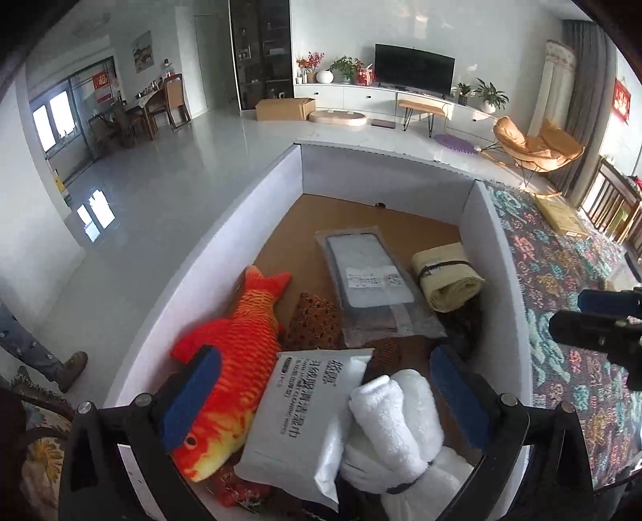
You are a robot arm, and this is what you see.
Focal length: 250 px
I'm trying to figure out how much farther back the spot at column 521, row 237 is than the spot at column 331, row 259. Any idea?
80 millimeters
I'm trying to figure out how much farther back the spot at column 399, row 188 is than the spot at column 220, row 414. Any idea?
224 millimeters
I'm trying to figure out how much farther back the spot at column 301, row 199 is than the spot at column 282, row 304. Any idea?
130 millimeters
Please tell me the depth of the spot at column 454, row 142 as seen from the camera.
1980 millimeters
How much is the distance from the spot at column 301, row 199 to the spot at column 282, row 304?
213 millimeters
